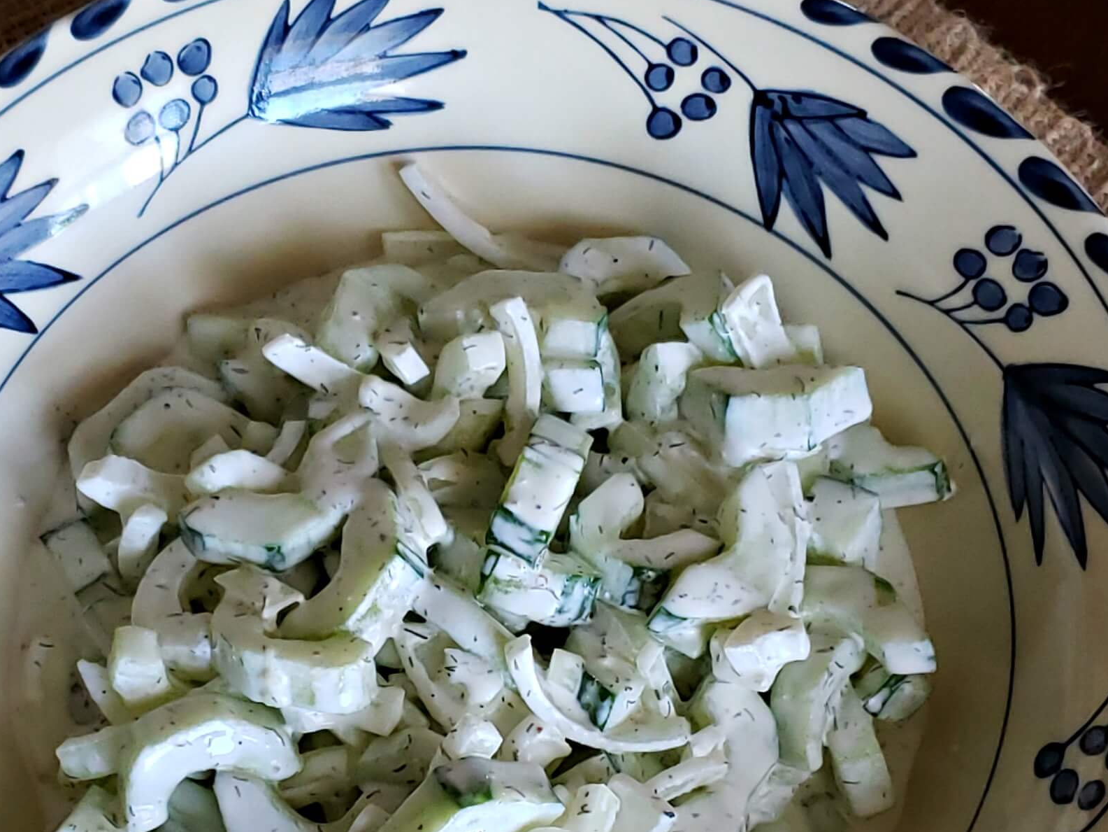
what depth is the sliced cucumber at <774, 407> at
Roughly 14 inches from the viewpoint.
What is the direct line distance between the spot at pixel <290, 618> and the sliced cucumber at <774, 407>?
They're about 3 inches apart.
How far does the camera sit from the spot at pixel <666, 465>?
The depth is 15 inches.
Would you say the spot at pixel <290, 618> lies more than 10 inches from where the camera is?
yes
